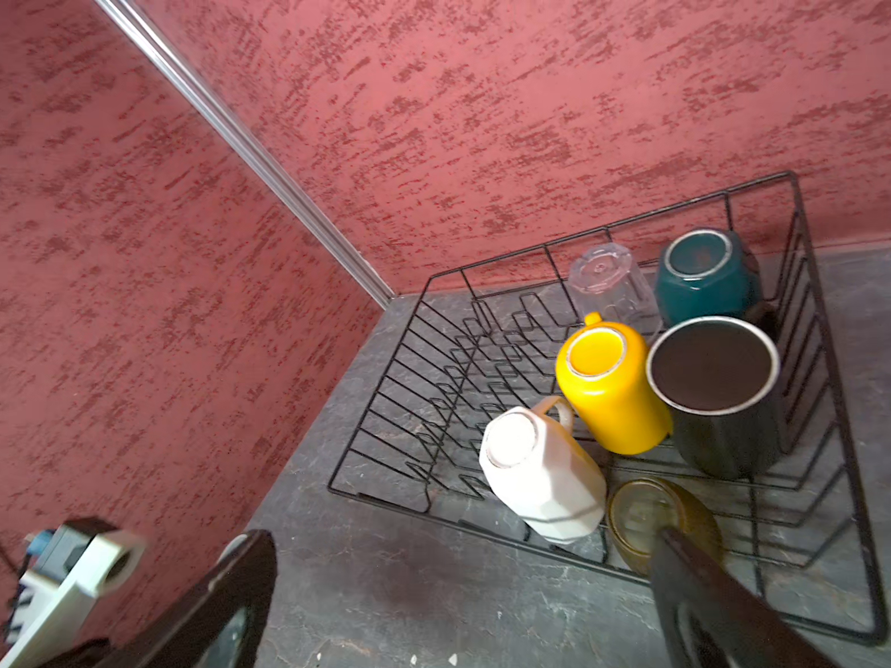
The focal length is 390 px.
1. From the wrist camera's view, if the gripper slides left, is it moving away from or toward the yellow mug seen at (610, 395)?
Away from
2. Going by the picture, should the dark mug seen at (712, 362) be shifted left or right to make it more off-centre?
Right
